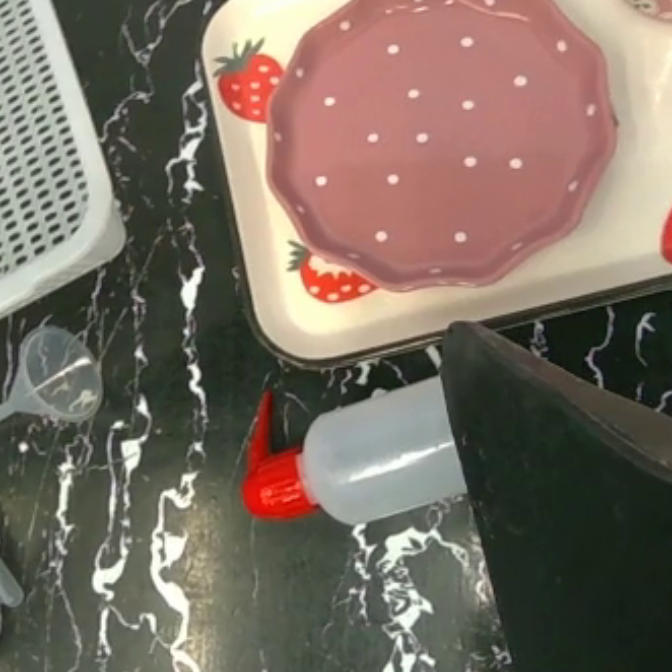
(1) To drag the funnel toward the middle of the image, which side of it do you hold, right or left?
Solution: right
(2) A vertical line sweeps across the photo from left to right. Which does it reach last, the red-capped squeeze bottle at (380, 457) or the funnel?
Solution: the red-capped squeeze bottle
